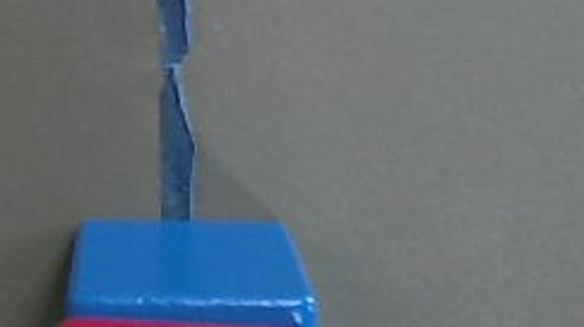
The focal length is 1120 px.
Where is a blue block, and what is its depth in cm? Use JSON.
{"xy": [159, 272], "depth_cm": 23.4}
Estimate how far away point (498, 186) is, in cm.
26.9
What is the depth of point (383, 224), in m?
0.27
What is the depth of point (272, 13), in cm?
26.2
